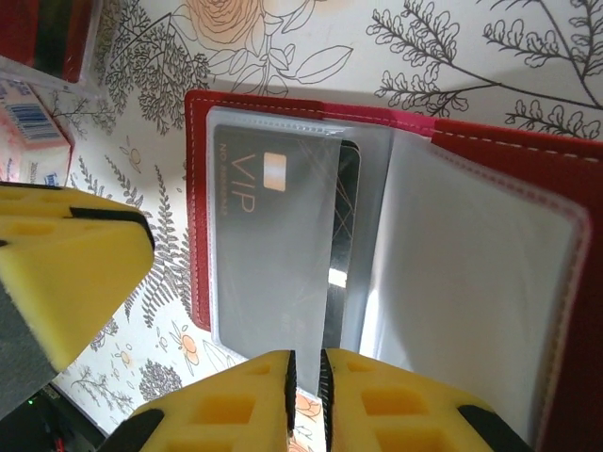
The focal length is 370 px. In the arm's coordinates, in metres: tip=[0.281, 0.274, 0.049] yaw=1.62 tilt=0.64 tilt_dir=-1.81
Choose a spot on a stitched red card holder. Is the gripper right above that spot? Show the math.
Stitched red card holder: pixel (563, 167)
Spot straight below the gripper: (352, 325)
Gap right in the image ≈ 0.047 m
Gap up in the image ≈ 0.050 m
Image right, in the arm's axes = (cos(yaw), sin(yaw)) = (cos(1.62), sin(1.62)) = (-0.049, 0.999)
Image up, in the arm's axes = (-sin(yaw), cos(yaw)) = (-0.999, -0.049)
Move = gap right · image right + gap up · image up = 0.047 · (-0.049, 0.999) + 0.050 · (-0.999, -0.049) = (-0.052, 0.045) m
New position = tip + move = (0.281, 0.274) + (-0.052, 0.045) = (0.229, 0.319) m
Length of the move = √((-0.052)² + 0.045²) = 0.069 m
Lined up (within 0.02 m)? 0.069 ≥ 0.02, so no
